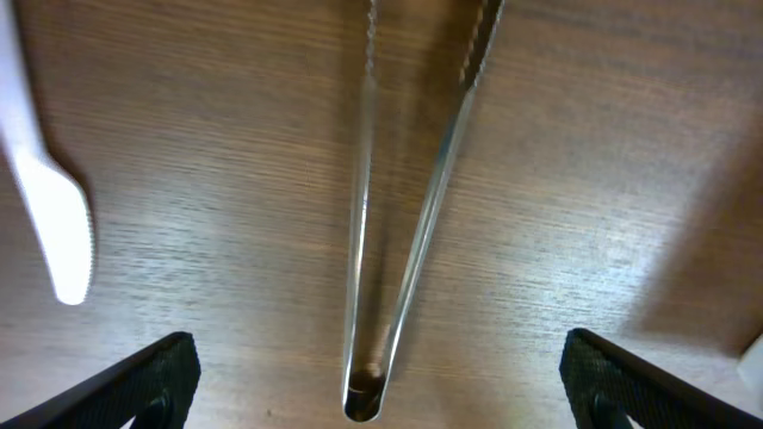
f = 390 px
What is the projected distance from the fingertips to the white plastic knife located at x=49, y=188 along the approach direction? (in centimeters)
That'd be 8.0 cm.
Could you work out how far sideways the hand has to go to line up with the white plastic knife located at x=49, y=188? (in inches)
Roughly 5.6 in left for the white plastic knife located at x=49, y=188.
